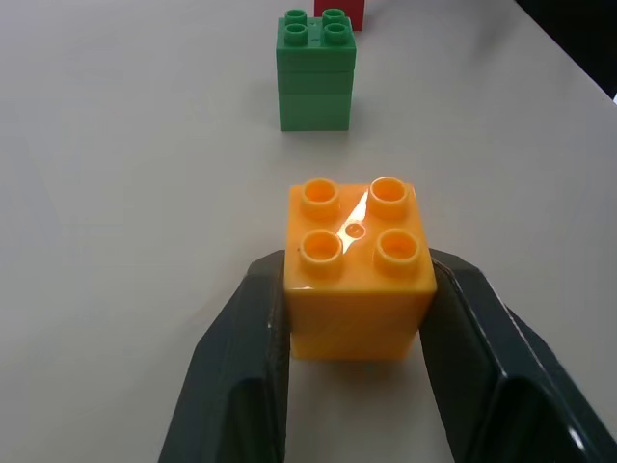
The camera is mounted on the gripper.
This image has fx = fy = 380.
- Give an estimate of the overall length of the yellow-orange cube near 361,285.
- 4.3 cm.
